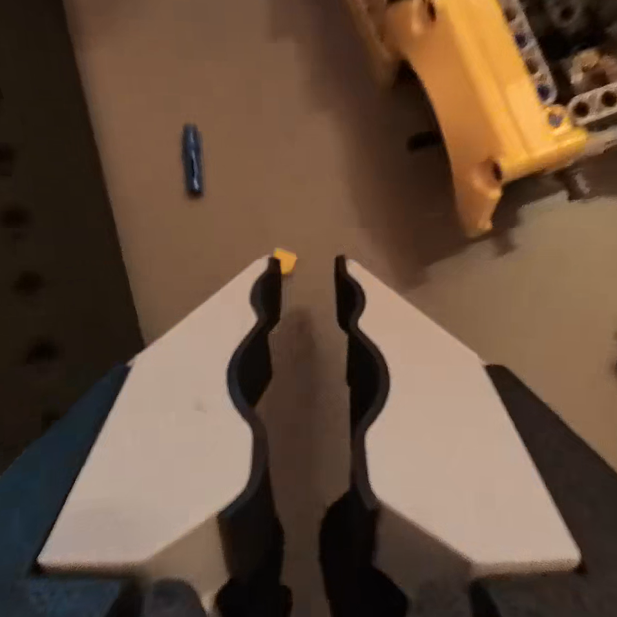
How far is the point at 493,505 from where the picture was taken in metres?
0.069

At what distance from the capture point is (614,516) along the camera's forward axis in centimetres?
6.8

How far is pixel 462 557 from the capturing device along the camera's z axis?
6.3cm

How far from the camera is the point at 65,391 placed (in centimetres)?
15.7

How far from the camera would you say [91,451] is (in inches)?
3.07

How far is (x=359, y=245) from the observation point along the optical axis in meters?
0.181

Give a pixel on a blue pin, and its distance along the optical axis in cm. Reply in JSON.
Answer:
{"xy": [192, 159], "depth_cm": 18.0}

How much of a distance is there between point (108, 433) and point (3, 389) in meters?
0.094

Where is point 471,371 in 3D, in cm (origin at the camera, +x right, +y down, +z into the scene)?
(2.9, 1.2, 9.3)

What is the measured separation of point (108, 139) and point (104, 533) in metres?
0.157

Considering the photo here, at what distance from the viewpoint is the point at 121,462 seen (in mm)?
76

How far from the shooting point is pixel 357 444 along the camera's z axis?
79mm

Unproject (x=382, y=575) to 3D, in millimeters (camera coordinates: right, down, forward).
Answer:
(24, 87, 167)
